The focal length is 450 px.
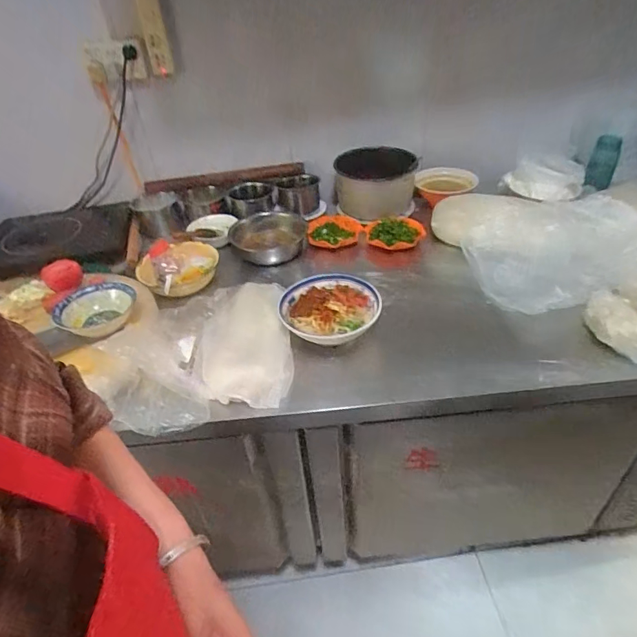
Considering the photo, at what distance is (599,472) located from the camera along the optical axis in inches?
36.64

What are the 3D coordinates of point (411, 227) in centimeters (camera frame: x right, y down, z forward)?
(25.1, -24.6, 122.6)

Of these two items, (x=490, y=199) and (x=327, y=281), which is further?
(x=490, y=199)

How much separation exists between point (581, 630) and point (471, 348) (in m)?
0.859

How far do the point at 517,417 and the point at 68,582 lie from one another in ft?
2.668

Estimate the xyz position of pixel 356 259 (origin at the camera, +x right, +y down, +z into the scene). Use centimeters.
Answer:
(10.1, -15.5, 119.2)

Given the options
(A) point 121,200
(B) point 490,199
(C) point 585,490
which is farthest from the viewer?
(A) point 121,200

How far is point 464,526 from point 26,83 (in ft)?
4.865

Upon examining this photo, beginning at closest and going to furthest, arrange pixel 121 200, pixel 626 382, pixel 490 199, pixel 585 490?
pixel 626 382
pixel 585 490
pixel 490 199
pixel 121 200

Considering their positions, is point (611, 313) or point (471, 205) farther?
point (471, 205)

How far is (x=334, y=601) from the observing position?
129.6 cm

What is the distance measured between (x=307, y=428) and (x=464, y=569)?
85.7 centimetres

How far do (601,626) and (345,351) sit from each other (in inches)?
42.11

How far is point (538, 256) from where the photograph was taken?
1.096 m

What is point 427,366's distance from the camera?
0.893m

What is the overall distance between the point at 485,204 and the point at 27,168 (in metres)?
1.205

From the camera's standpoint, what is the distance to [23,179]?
1.212 meters

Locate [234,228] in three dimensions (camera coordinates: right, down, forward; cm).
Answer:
(-23.6, -25.3, 127.0)

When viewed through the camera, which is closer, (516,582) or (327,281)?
(327,281)

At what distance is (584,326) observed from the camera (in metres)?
0.909

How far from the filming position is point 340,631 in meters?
1.259

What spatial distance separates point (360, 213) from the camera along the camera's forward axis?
133.0 centimetres

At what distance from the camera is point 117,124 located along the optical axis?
3.872 feet
